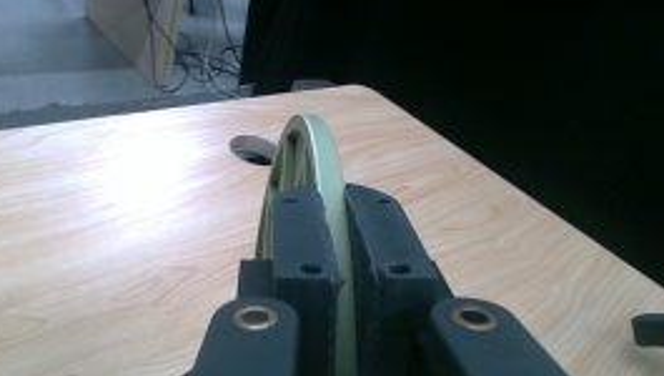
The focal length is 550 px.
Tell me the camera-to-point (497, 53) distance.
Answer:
45.4 inches
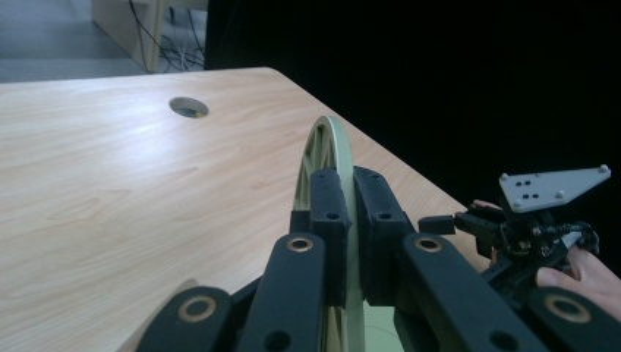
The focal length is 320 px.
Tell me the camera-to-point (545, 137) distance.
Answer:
29.4 inches
